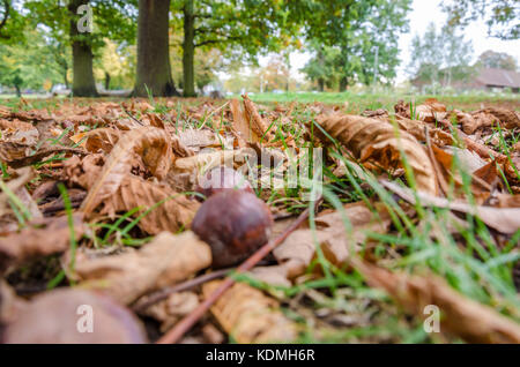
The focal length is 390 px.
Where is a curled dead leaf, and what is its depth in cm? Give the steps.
Location: (145, 267)
Endpoints: (80, 283), (210, 251)
Apparent size = sqrt((210 - 80)^2 + (283 - 251)^2) = 134 px
Actual size: about 4.4 cm
Depth = focal length * actual size / apparent size = 390 * 4.4 / 134 = 12.8 cm
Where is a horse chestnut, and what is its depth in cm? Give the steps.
Location: (74, 321)
Endpoints: (9, 324), (140, 322)
Apparent size = sqrt((140 - 9)^2 + (324 - 322)^2) = 131 px
Actual size: about 3.5 cm
Depth = focal length * actual size / apparent size = 390 * 3.5 / 131 = 10.4 cm
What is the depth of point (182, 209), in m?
0.185
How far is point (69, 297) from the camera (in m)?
0.106
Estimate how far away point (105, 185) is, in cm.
18.5
